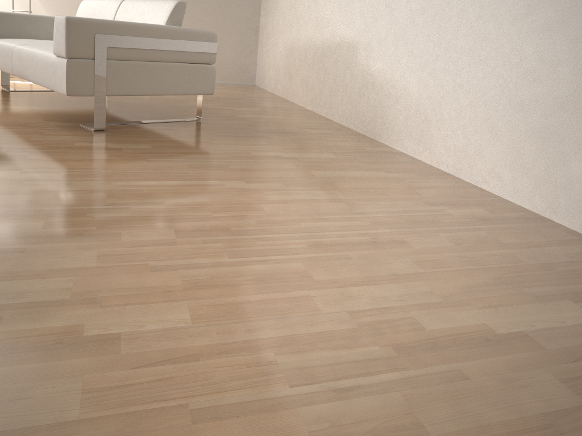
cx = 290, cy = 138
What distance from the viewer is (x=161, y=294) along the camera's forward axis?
1.07 meters

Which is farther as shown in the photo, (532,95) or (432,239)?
(532,95)

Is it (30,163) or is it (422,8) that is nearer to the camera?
(30,163)

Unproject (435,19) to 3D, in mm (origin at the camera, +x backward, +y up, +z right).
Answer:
(-2532, 606, 733)

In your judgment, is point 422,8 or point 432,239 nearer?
point 432,239

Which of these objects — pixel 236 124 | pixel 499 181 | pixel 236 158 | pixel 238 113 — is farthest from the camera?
pixel 238 113

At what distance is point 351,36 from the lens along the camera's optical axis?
3454 mm

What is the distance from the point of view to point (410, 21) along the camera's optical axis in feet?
9.03

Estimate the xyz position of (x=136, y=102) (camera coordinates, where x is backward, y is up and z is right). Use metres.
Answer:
(-3.73, 0.27, -1.16)

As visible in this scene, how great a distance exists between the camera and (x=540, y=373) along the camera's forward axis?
92cm

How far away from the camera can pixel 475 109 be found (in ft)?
7.31

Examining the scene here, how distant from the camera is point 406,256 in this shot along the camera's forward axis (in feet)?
4.54

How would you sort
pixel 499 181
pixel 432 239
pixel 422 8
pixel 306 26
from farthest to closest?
pixel 306 26, pixel 422 8, pixel 499 181, pixel 432 239

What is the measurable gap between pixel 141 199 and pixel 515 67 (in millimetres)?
1527

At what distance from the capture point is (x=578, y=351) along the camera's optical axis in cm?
100

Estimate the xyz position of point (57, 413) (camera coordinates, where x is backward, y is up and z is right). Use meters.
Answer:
(-0.72, -0.40, -0.34)

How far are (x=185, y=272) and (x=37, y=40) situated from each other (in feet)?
9.52

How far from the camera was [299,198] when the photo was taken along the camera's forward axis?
1.81m

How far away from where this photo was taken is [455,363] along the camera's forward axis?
925 mm

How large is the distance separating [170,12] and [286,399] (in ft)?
8.39

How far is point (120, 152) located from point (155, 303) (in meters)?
1.32

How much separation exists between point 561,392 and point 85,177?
1585mm

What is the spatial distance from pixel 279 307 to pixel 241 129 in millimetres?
2030
